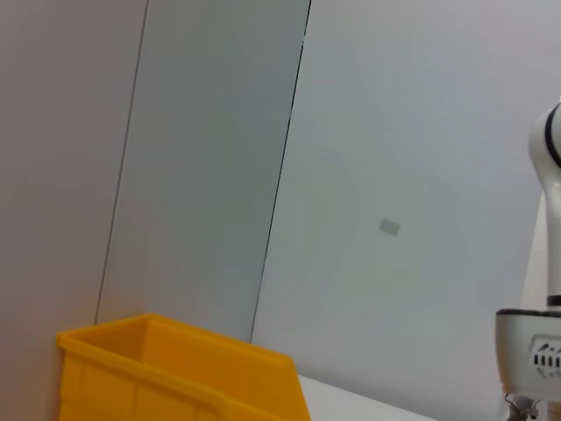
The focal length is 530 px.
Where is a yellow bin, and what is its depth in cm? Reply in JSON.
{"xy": [151, 367], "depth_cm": 46.0}
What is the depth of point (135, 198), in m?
0.571
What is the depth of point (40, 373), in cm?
49.2
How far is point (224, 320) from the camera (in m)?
0.838
